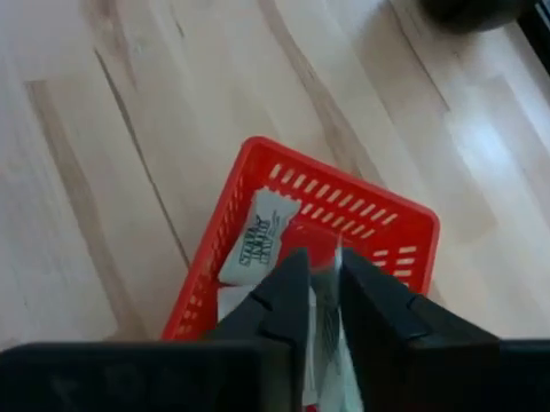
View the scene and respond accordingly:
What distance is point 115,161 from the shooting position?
0.220 meters

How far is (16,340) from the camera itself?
188 millimetres

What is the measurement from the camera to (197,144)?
0.769 ft

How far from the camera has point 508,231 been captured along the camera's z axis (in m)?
0.269

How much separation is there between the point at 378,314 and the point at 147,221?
17.0cm

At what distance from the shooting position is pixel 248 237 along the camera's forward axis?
213 mm

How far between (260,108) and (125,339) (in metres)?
0.160

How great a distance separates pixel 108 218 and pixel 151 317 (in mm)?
60

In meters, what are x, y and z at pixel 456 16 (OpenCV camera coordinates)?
(0.144, -0.151, 0.286)

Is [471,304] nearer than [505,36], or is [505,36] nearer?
[471,304]

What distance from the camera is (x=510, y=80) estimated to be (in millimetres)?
312

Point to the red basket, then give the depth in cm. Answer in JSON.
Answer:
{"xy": [384, 223], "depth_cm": 21.1}

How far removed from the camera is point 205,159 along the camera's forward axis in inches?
9.16

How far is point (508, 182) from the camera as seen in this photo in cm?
28.1

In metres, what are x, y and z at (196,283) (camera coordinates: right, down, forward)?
(-0.034, 0.034, 0.167)

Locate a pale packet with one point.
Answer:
(327,326)

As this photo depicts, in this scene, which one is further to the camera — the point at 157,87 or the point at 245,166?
the point at 157,87

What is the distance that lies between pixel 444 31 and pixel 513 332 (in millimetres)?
246

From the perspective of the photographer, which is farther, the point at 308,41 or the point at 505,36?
the point at 505,36
